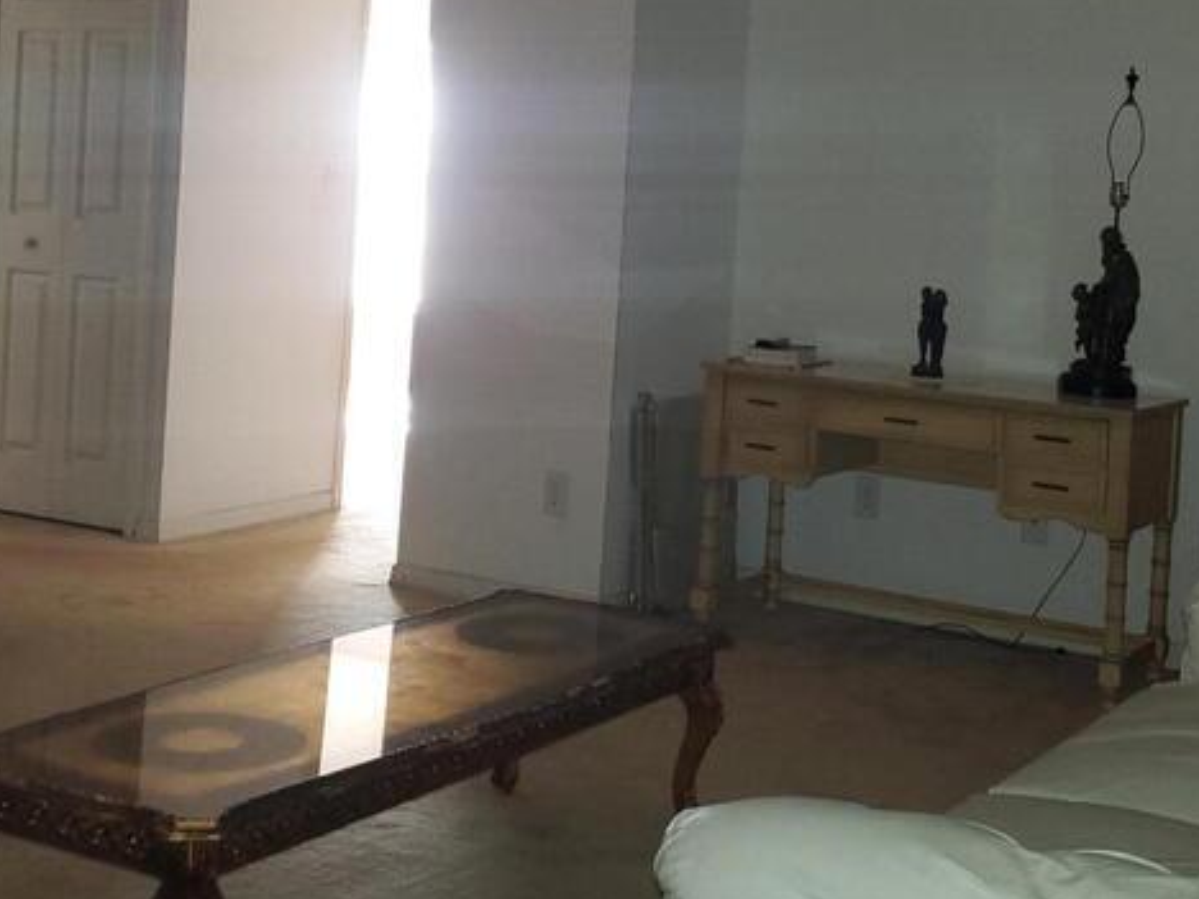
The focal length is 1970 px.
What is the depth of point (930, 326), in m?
5.54
